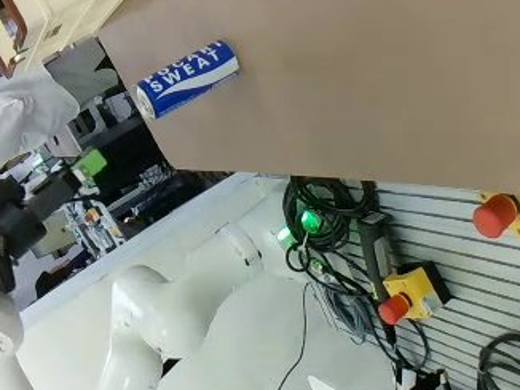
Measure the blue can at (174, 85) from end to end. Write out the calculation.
Real span ≈ 13.6 cm
Edges: (140, 104), (234, 53)
Span in the image = √((234 − 140)² + (104 − 53)²) = 107 px
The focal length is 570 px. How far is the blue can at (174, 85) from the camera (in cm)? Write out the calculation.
Depth = focal length × real span / span in the image = 570 × 13.6 / 107 = 72.4 cm
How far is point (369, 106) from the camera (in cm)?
54.6
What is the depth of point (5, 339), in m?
0.69
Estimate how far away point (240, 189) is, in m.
2.10
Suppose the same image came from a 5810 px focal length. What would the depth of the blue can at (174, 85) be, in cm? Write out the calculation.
Depth = focal length × real span / span in the image = 5810 × 13.6 / 107 = 738.5 cm
